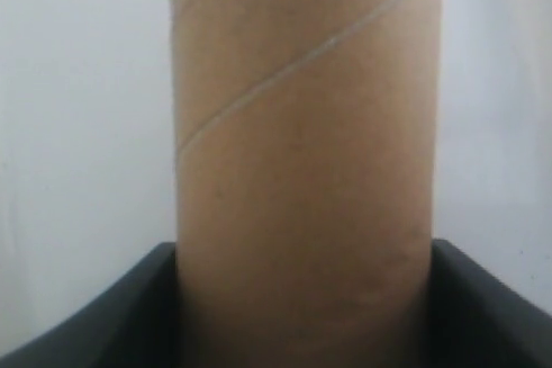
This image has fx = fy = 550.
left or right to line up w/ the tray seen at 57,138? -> left
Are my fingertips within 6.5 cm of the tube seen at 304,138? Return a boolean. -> true
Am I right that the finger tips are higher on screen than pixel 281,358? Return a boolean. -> true
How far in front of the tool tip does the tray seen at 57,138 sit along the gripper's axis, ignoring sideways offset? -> approximately 50 mm
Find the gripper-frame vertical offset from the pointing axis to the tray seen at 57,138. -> up 21 mm
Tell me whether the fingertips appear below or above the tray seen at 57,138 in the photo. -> below
